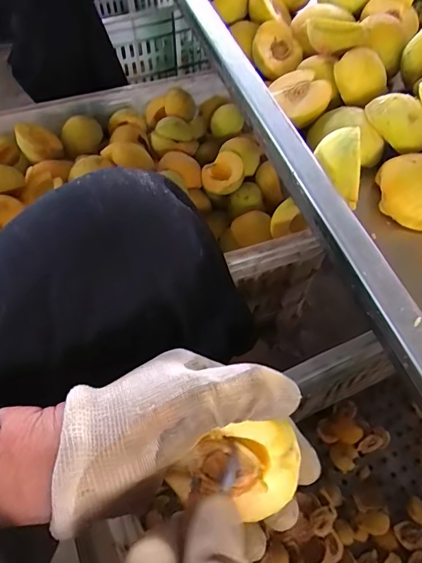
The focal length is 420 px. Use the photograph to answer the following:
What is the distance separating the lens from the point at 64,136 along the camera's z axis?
625mm

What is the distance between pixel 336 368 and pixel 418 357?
185mm

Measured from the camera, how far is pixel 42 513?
0.615 ft

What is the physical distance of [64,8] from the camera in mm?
620

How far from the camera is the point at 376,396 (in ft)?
2.194

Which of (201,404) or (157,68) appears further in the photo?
(157,68)

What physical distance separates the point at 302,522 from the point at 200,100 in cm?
65.1

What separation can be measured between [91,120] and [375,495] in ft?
2.240

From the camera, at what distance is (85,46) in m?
0.741

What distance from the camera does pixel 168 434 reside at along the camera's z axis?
18.3 cm

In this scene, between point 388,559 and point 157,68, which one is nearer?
point 388,559

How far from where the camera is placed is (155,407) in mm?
185

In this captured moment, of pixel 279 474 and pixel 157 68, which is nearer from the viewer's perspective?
pixel 279 474

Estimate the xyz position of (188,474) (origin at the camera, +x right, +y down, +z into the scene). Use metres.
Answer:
(-0.012, 0.101, 0.219)

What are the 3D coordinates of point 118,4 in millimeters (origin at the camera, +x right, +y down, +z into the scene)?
(-235, -706, 1063)

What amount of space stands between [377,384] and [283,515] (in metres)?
0.520

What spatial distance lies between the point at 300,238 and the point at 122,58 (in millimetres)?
594

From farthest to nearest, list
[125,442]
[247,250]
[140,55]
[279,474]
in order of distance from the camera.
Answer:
[140,55], [247,250], [279,474], [125,442]

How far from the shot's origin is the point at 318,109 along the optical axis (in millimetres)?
371

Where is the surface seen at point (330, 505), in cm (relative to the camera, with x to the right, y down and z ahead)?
(16.0, 30.1, 56.0)

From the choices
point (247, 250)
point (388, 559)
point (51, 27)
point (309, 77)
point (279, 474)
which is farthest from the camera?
point (51, 27)

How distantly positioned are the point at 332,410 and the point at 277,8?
0.541m

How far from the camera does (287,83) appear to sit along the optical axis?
386 mm
